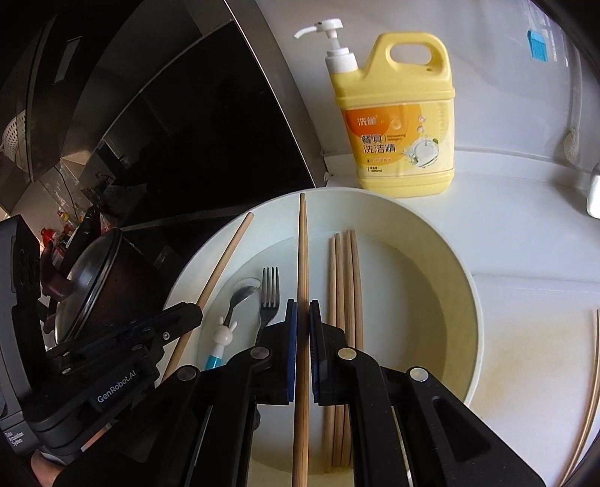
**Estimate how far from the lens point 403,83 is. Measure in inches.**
6.4

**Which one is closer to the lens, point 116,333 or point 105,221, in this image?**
point 116,333

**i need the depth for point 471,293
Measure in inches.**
4.7

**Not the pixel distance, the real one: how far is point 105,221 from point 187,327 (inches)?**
36.8

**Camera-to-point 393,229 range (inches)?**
8.3

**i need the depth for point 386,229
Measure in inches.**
8.6

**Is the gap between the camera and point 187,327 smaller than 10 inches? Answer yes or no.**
Yes

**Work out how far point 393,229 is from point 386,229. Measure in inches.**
0.4

